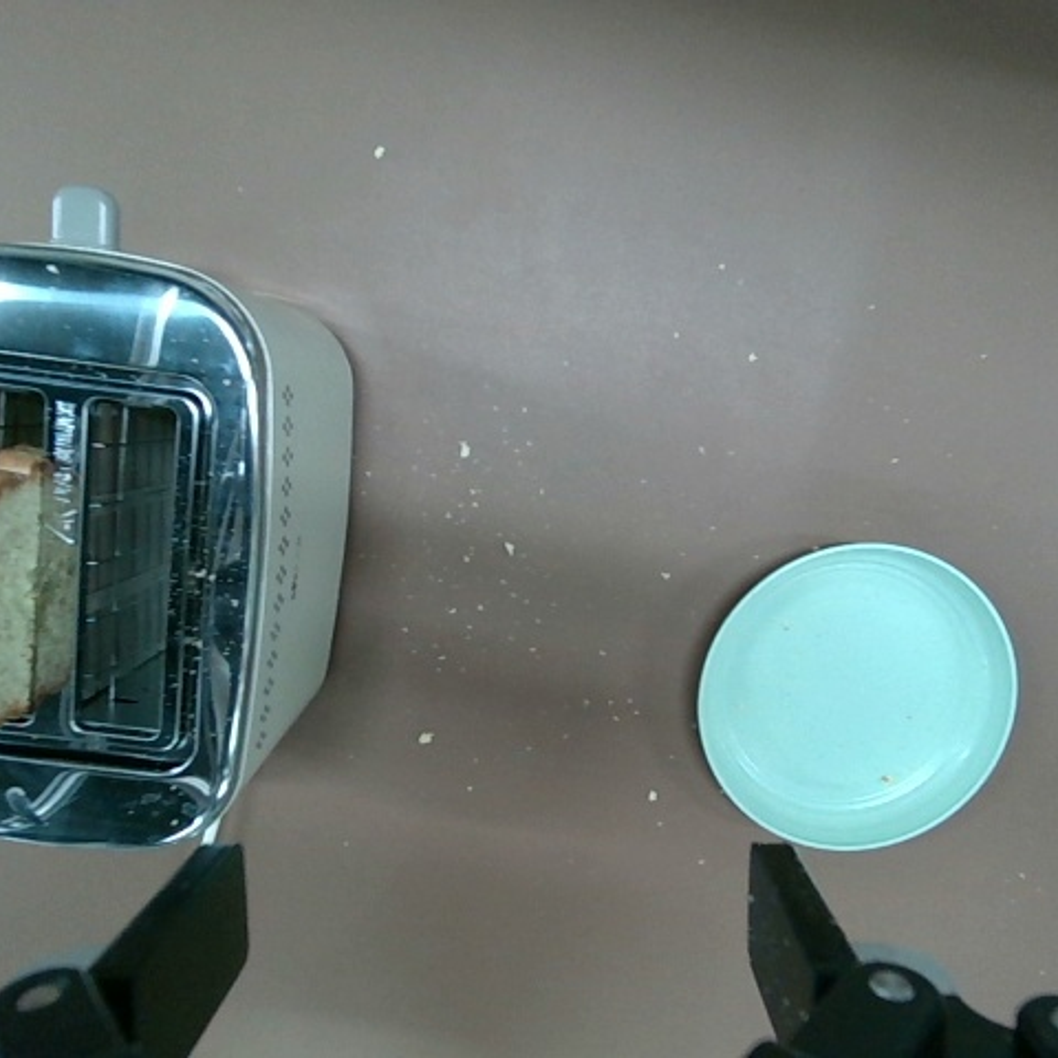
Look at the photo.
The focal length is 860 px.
How does the toaster compare with the blue plate @ [858, 693] in distance from the camera? Answer closer or farther. Answer in JSON.

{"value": "closer"}

Would the blue plate @ [858, 693] be too wide for fingers opened to 4in? Answer in JSON.

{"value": true}

Which side of the image should the toaster move toward to become horizontally centred? Answer in JSON.

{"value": "right"}

answer left or right: which way must the blue plate @ [858, 693] move to be horizontally centred in the image? Answer in JSON.

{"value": "left"}

With respect to the picture, does the blue plate @ [858, 693] head down or up to reach the toaster? Answer in JSON.

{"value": "up"}

